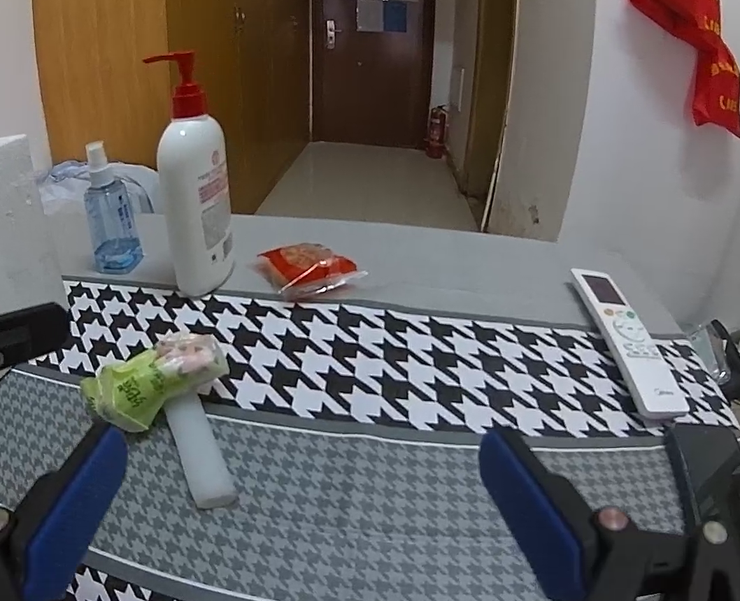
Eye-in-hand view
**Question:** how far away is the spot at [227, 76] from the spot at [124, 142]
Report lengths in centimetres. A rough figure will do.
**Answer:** 60 centimetres

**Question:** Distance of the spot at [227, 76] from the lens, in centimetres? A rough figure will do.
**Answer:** 160 centimetres

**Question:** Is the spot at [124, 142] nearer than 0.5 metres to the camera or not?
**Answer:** no

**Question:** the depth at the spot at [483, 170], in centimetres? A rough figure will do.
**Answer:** 265 centimetres

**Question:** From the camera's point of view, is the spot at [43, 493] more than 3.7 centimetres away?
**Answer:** yes

